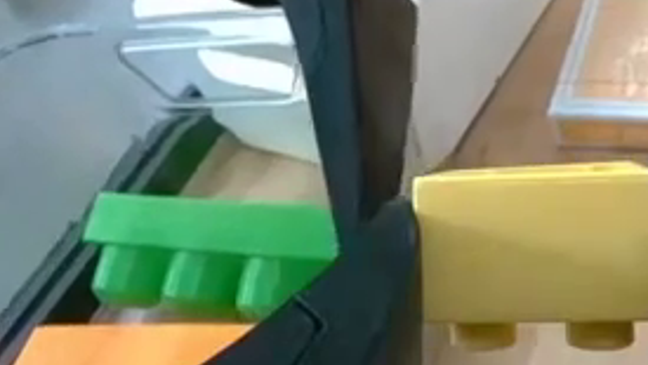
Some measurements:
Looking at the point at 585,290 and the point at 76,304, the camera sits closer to the point at 585,290.
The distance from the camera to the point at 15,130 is 2.117 m.
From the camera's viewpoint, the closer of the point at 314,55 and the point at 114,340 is the point at 314,55.
